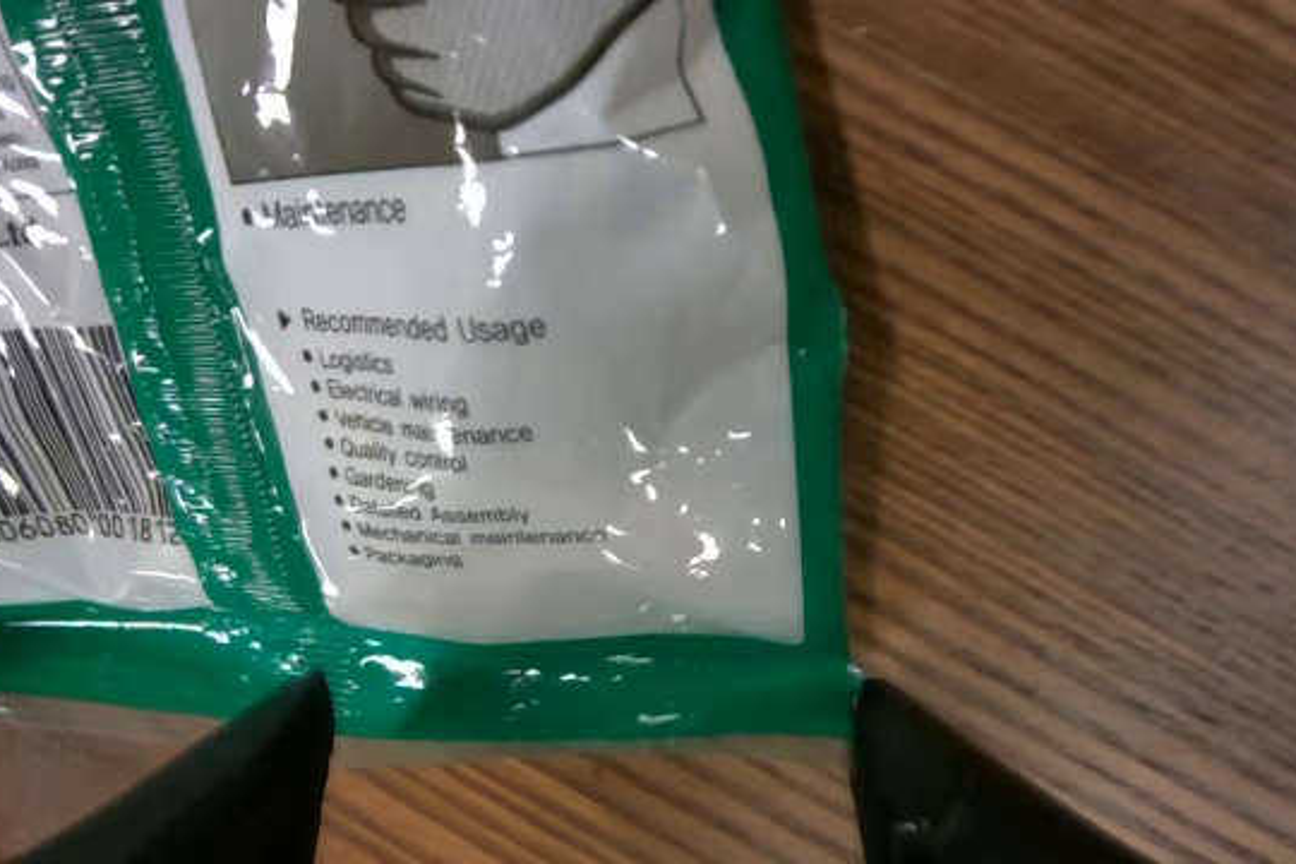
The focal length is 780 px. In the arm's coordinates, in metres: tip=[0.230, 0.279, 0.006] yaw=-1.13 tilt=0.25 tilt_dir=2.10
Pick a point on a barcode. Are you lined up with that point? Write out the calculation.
Barcode: at (34, 442)
Where the gripper would land: (607, 660)
Offset right in the image ≈ -0.083 m
Offset up in the image ≈ 0.023 m
Image right, in the arm's axes = (cos(yaw), sin(yaw)) = (cos(-1.13), sin(-1.13)) = (0.427, -0.904)
Image up, in the arm's axes = (-sin(yaw), cos(yaw)) = (0.904, 0.427)
Move = offset right × image right + offset up × image up = -0.083 × (0.427, -0.904) + 0.023 × (0.904, 0.427) = (-0.015, 0.085) m
Goal = tip + move = (0.230, 0.279) + (-0.015, 0.085) = (0.215, 0.364) m
Distance to move = √((-0.015)² + 0.085²) = 0.086 m
Lined up (within 0.02 m)? 0.086 ≥ 0.02, so no
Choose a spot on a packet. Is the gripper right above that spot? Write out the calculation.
Packet: at (339, 325)
Where the gripper would land: (607, 660)
Offset right in the image ≈ -0.031 m
Offset up in the image ≈ 0.045 m
Image right, in the arm's axes = (cos(yaw), sin(yaw)) = (cos(-1.13), sin(-1.13)) = (0.427, -0.904)
Image up, in the arm's axes = (-sin(yaw), cos(yaw)) = (0.904, 0.427)
Move = offset right × image right + offset up × image up = -0.031 × (0.427, -0.904) + 0.045 × (0.904, 0.427) = (0.027, 0.047) m
Goal = tip + move = (0.230, 0.279) + (0.027, 0.047) = (0.257, 0.326) m
Distance to move = √(0.027² + 0.047²) = 0.054 m
Lined up (within 0.02 m)? 0.054 ≥ 0.02, so no
